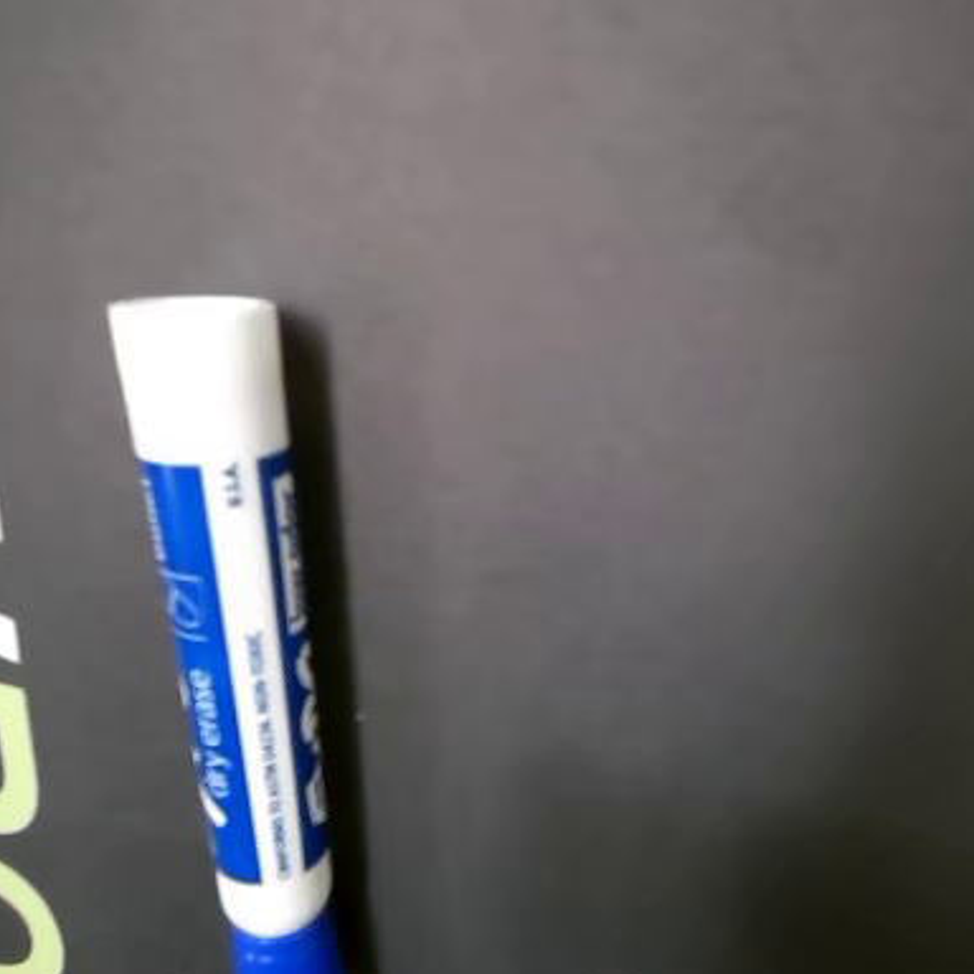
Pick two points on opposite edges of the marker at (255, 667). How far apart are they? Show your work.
Real span ≈ 1.9 cm
Opposite edges: (181, 679), (309, 660)
Span in the image = √((309 - 181)² + (679 - 660)²) = 129 px
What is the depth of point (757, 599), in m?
0.14
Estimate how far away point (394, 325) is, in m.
0.13
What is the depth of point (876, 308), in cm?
11.9
